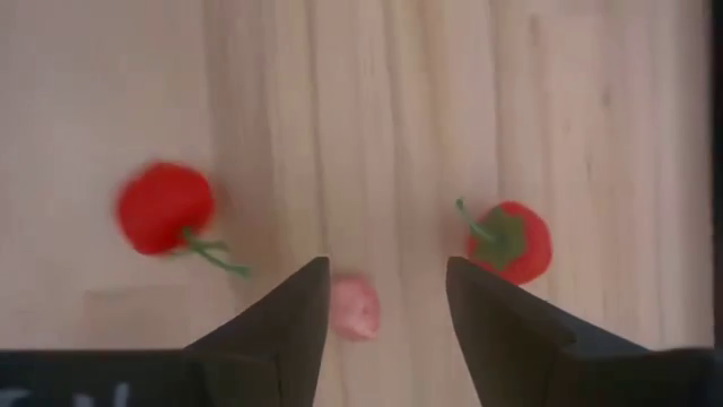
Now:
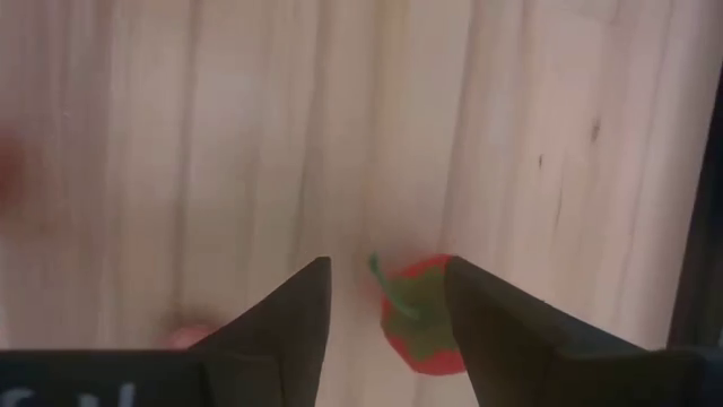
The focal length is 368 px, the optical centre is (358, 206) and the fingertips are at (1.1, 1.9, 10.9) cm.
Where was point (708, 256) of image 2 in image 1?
out of view
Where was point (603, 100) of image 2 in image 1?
[609, 74]
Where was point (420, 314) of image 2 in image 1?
[498, 242]
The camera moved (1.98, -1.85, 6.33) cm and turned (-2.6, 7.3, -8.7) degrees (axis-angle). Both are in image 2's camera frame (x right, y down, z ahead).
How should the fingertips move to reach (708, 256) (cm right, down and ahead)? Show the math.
Same point in image 1: out of view, so can't triangulate
Depth ≈ 17.4 cm
Right of the camera ≈ 16.8 cm
Down from the camera ≈ 2.4 cm
Offset = (right, down, depth) - fingertips = (16.8, 2.4, 17.4) - (1.1, 1.9, 10.9) = (15.7, 0.5, 6.5) cm
Between the fingers? no
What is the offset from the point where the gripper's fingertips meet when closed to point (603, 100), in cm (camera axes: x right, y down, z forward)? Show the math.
Same point in image 1: (609, 74)
Lens distortion: small
Without the rotation = (609, 74) rotated by (2.6, -7.3, 8.7) degrees = (565, 100)
Shift in x = 565 - 603 = -38 px
Pixels from centre = 565 - 358 = 207 px
Depth = (focal length · move right - pixels from centre · move ahead) / shift = (368 · 1.98 - 207 · 6.33) / (-38) = (728.64 - 1310.31) / (-38) = -581.67 / (-38) = 15.3 cm
Right of the camera = (x - centre x) · depth / focal length = (603 - 358) · 15.3 / 368 = 10.2 cm
Down from the camera = (y - centre y) · depth / focal length = (100 - 206) · 15.3 / 368 = -4.4 cm
Offset = (right, down, depth) - fingertips = (10.2, -4.4, 15.3) - (1.1, 1.9, 10.9) = (9.1, -6.3, 4.4) cm
Between the fingers? no
